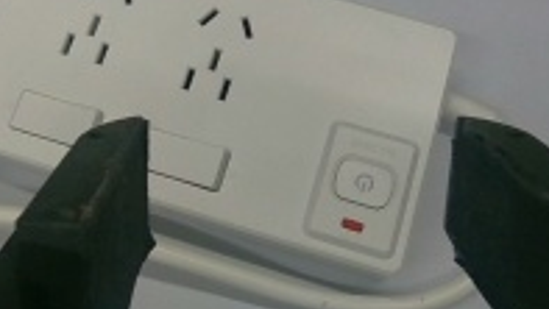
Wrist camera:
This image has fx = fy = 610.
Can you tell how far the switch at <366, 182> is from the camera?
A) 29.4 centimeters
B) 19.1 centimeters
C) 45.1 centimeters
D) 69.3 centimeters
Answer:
B
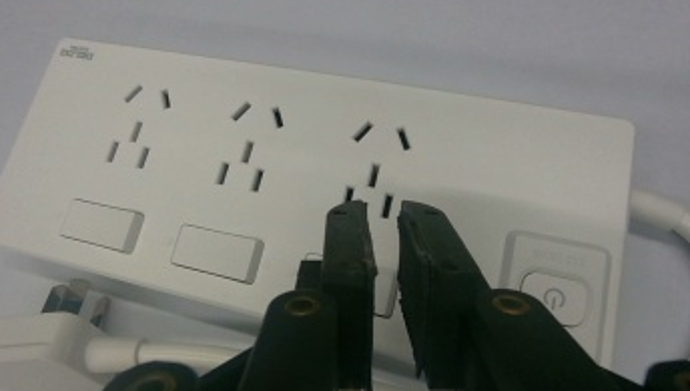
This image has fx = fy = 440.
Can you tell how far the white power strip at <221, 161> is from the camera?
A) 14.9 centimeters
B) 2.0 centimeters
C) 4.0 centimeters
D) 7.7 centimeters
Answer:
A
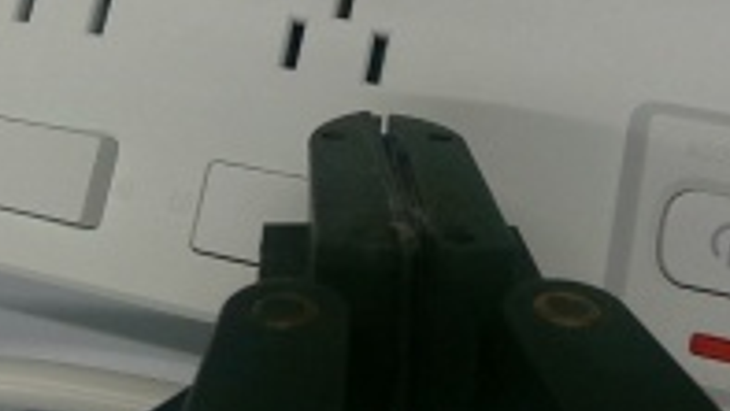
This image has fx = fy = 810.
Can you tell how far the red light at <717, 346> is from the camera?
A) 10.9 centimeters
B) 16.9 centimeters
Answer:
A
